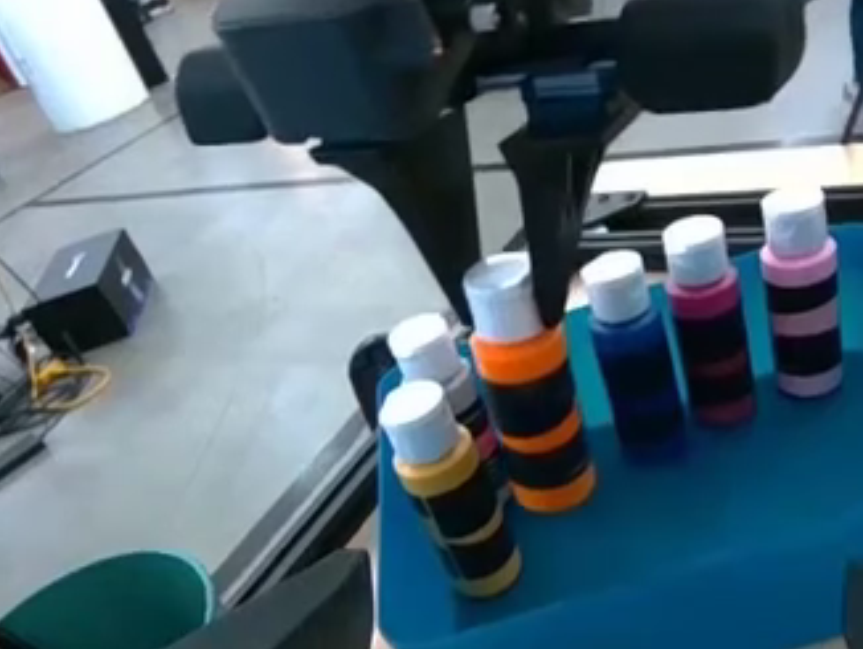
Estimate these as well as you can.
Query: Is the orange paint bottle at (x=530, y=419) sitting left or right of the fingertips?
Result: Left!
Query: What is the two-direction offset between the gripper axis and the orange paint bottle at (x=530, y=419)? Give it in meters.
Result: Aligning the claw with the orange paint bottle at (x=530, y=419) in the end effector's frame takes 0.011 m to the left and 0.045 m down.
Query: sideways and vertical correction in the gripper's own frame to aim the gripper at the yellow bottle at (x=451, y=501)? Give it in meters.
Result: To center the yellow bottle at (x=451, y=501) on the tool axis, the gripper moves 0.043 m to the left and 0.086 m down.
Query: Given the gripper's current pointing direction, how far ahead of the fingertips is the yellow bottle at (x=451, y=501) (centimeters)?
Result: About 21.9 cm along the axis.
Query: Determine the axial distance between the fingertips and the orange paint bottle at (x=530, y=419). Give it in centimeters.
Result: 20.1 cm more.
